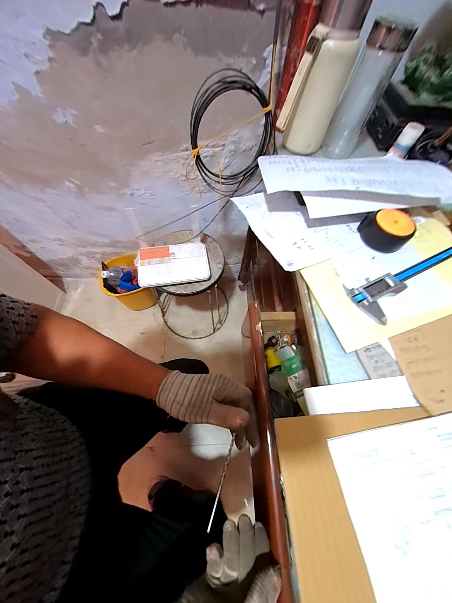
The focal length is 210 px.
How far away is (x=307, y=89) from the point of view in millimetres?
361

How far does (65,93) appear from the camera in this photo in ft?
1.55

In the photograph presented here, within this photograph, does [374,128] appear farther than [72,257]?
No

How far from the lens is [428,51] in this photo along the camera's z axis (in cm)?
39.1

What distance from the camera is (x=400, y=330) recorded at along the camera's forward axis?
0.919 ft

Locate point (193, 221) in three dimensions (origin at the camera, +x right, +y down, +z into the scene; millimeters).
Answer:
(-127, -311, 808)

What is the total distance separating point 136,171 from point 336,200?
587 millimetres

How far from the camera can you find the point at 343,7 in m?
0.30

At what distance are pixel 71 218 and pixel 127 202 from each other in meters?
0.24

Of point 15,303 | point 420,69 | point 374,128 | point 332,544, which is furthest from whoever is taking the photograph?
point 374,128

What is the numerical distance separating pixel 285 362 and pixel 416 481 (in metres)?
0.24

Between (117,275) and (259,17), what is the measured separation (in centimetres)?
90.8

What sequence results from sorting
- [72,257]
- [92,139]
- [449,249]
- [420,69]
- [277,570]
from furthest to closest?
[72,257] > [92,139] > [420,69] > [449,249] > [277,570]

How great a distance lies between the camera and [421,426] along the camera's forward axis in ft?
0.73

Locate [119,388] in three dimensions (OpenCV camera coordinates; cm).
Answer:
(-16.1, 13.1, 31.4)

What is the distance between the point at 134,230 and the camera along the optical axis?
0.84 meters

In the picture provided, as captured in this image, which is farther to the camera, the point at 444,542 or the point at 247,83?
the point at 247,83

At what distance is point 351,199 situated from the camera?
0.34 meters

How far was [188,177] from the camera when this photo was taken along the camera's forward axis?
0.66 metres

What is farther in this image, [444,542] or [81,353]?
[81,353]

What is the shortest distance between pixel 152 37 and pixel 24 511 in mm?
787

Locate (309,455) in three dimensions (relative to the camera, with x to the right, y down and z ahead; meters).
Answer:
(0.084, 0.154, 0.209)

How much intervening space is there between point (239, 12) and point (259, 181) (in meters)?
0.27
